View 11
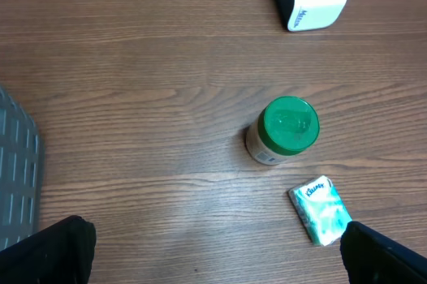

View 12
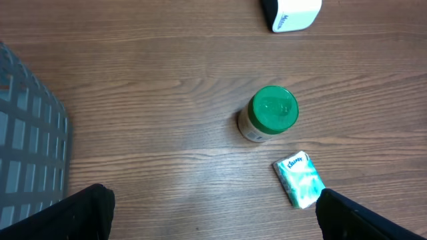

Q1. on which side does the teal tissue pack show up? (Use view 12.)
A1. right

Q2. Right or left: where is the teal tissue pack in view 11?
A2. right

